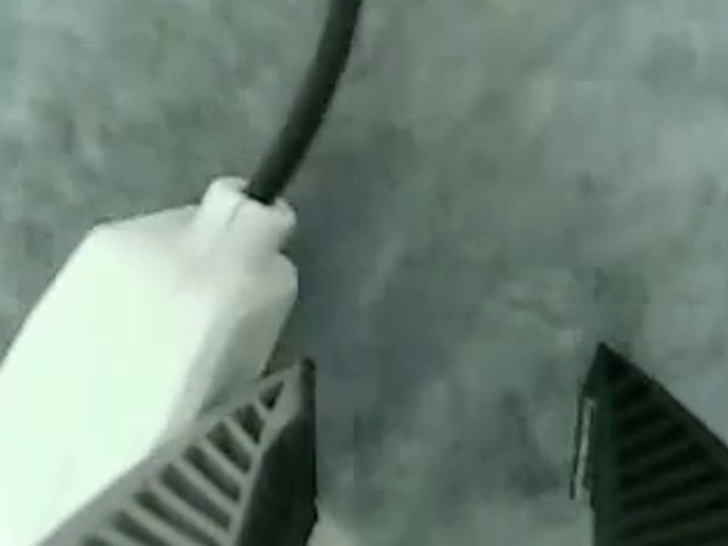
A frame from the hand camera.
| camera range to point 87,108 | 5 inches |
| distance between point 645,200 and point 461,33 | 1 inch |
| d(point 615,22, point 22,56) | 3 inches |
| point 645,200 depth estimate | 5 inches |
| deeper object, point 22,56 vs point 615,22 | point 22,56 |
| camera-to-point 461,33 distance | 5 inches |
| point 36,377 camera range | 5 inches |
